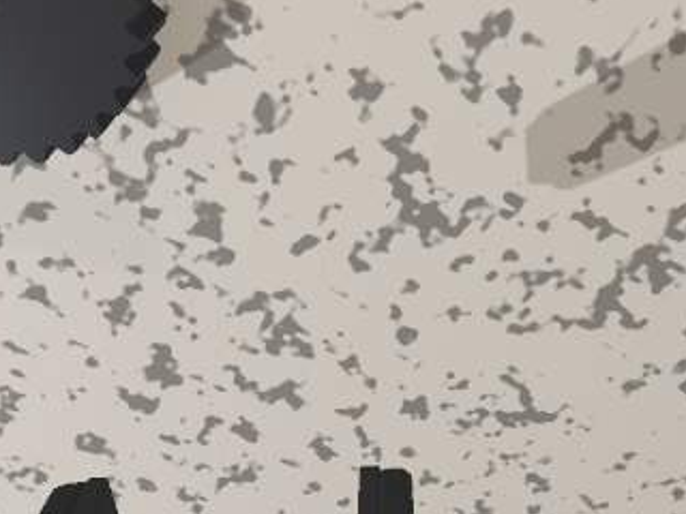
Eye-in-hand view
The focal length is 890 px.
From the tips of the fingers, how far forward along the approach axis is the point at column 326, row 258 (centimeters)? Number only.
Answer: 4
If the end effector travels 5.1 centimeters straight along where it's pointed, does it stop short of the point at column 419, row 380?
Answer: No
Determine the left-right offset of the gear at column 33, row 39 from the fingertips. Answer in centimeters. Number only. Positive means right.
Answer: -2
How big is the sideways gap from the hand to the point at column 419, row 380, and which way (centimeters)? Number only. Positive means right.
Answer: 2
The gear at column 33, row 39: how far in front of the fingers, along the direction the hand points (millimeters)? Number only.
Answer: 25
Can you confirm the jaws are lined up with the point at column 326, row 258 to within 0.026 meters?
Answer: Yes
